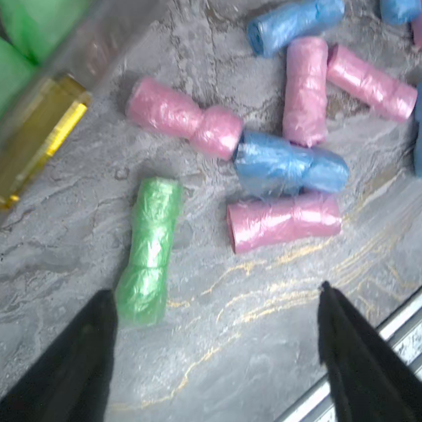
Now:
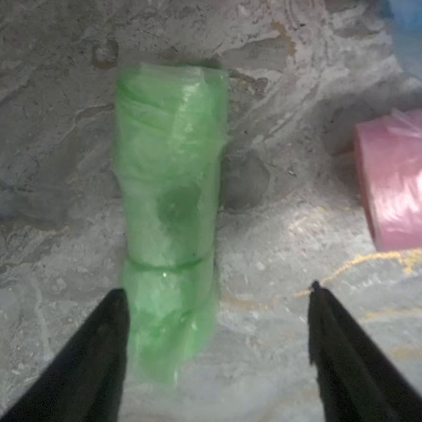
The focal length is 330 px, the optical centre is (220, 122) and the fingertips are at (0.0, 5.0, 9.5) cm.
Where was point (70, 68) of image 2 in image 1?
[101, 178]
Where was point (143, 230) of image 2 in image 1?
[145, 248]
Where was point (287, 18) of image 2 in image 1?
[203, 166]
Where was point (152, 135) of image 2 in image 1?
[158, 204]
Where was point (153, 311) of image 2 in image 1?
[143, 291]
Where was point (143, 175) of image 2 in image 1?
[151, 220]
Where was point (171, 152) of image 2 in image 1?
[164, 211]
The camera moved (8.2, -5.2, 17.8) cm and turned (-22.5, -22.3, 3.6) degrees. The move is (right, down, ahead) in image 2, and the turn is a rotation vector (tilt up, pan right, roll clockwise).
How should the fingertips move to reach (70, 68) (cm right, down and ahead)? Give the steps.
Match in image 1: (101, 178)
Lens distortion: small
With the camera's turn undone = (101, 178) rotated by (22.5, 22.3, -3.6) degrees = (235, 49)
Shift in x = 235 − 70 = 165 px
Pixels from centre = 235 − 220 = 15 px
Depth = (focal length × move right − pixels from centre × move ahead) ÷ shift = (330 × 8.2 − 15 × 17.8) ÷ 165 = (2706 − 267) ÷ 165 = 2439 ÷ 165 = 14.8 cm
Right of the camera = (x − centre x) × depth ÷ focal length = (70 − 220) × 14.8 ÷ 330 = -6.7 cm
Down from the camera = (y − centre y) × depth ÷ focal length = (68 − 122) × 14.8 ÷ 330 = -2.4 cm
Offset = (right, down, depth) − fingertips = (-6.7, -2.4, 14.8) − (0.0, 5.0, 9.5) = (-6.7, -7.4, 5.3) cm
Between the fingers? no
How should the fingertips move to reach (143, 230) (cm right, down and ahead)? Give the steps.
Match in image 1: (145, 248)
Lens distortion: small
With the camera's turn undone = (145, 248) rotated by (22.5, 22.3, -3.6) degrees = (281, 111)
Shift in x = 281 − 143 = 138 px
Pixels from centre = 281 − 220 = 61 px
Depth = (focal length × move right − pixels from centre × move ahead) ÷ shift = (330 × 8.2 − 61 × 17.8) ÷ 138 = (2706 − 1085.8) ÷ 138 = 1620.2 ÷ 138 = 11.7 cm
Right of the camera ≈ -2.7 cm
Down from the camera ≈ 3.6 cm
Offset = (right, down, depth) − fingertips = (-2.7, 3.6, 11.7) − (0.0, 5.0, 9.5) = (-2.7, -1.4, 2.2) cm
Between the fingers? no
